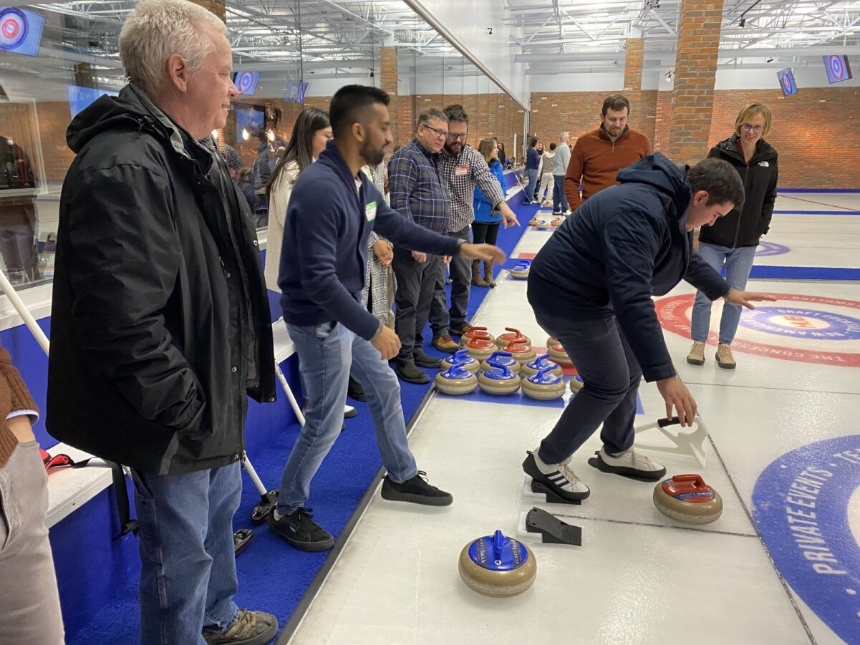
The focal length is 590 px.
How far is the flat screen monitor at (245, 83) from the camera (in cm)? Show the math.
Edges: (233, 81), (258, 81)
Physical span ≈ 19.8 cm
Span in pixels = 258 - 233 = 25 px
Depth = focal length · physical span / span in pixels = 590 · 19.8 / 25 = 467.3 cm
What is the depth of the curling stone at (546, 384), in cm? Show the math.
Edges: (521, 384), (565, 384)
Physical span ≈ 28.1 cm
Span in pixels = 565 - 521 = 44 px
Depth = focal length · physical span / span in pixels = 590 · 28.1 / 44 = 376.8 cm
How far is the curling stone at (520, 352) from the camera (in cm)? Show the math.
Edges: (505, 351), (535, 351)
Physical span ≈ 21.8 cm
Span in pixels = 535 - 505 = 30 px
Depth = focal length · physical span / span in pixels = 590 · 21.8 / 30 = 428.7 cm
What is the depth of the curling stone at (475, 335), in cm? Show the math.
Edges: (460, 340), (493, 336)
Physical span ≈ 25.7 cm
Span in pixels = √((493 - 460)² + (340 - 336)²) = 33 px
Depth = focal length · physical span / span in pixels = 590 · 25.7 / 33 = 459.5 cm
